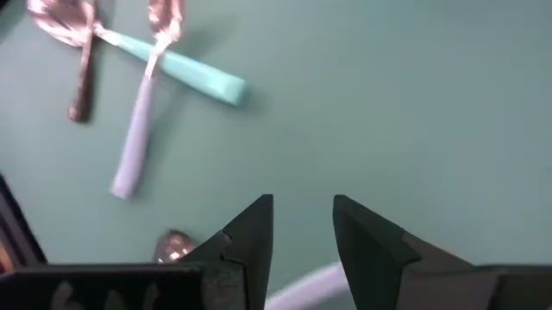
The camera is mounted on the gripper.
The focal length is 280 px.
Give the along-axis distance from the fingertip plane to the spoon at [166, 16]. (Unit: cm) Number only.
13.0
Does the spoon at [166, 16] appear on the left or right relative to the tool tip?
left
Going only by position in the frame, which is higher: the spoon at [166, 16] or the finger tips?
the spoon at [166, 16]
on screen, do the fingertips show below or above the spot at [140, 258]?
above
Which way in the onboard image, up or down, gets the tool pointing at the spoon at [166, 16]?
up
